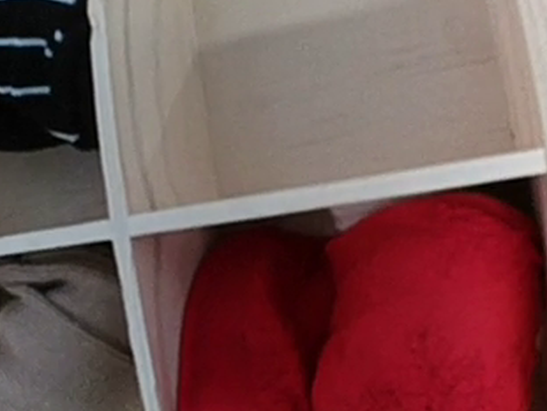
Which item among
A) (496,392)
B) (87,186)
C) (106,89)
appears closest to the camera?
(496,392)

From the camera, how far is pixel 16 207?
181 mm

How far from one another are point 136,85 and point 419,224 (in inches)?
2.67

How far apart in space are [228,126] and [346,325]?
0.244 feet

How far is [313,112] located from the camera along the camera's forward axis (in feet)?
0.500

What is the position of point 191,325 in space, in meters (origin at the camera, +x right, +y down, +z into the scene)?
(-0.018, 0.026, 0.127)

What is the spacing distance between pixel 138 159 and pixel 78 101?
0.022 meters

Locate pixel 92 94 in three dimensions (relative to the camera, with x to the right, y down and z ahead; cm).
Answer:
(-4.1, -2.5, 12.9)

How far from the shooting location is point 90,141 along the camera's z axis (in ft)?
0.451

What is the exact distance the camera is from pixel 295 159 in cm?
15.4

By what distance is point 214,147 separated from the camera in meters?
0.161

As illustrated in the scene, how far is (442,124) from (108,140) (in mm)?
80

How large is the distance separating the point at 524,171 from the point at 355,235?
0.034m

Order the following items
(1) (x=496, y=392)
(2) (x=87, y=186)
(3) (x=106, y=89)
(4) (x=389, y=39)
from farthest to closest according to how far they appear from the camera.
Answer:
1. (2) (x=87, y=186)
2. (4) (x=389, y=39)
3. (3) (x=106, y=89)
4. (1) (x=496, y=392)

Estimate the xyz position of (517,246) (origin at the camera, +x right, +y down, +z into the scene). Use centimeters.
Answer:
(4.5, 0.8, 10.3)

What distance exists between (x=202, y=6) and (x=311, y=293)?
0.286ft

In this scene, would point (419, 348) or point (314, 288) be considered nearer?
point (419, 348)

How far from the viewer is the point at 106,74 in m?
0.117

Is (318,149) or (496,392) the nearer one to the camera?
(496,392)

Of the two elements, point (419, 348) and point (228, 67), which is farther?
point (228, 67)

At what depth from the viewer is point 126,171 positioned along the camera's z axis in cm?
11.9

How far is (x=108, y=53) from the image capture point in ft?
0.386

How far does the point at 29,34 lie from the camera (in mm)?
129
